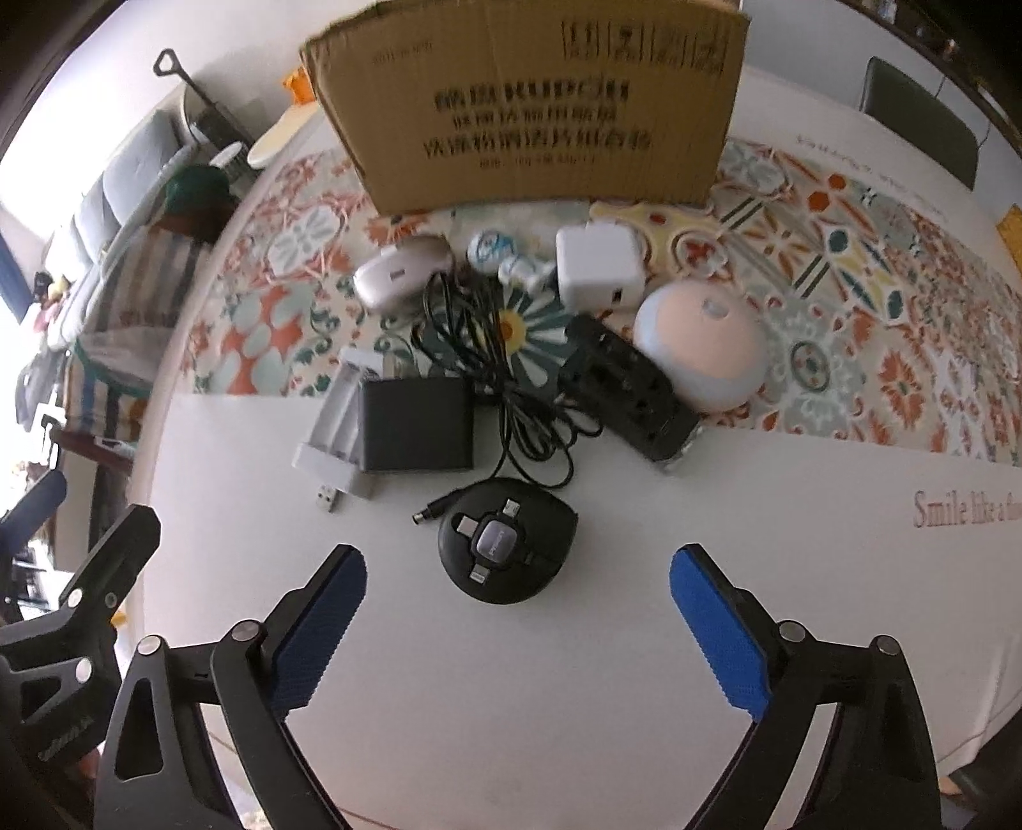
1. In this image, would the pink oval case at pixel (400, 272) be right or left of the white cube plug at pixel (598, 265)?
left
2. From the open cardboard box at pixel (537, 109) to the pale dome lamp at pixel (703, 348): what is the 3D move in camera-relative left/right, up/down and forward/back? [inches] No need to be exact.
right: 3 in, down: 5 in, forward: 0 in
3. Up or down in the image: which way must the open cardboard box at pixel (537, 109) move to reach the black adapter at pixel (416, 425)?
down
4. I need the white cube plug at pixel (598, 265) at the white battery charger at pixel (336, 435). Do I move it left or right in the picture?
left
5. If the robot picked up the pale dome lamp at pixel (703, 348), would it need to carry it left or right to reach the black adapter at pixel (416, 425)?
left
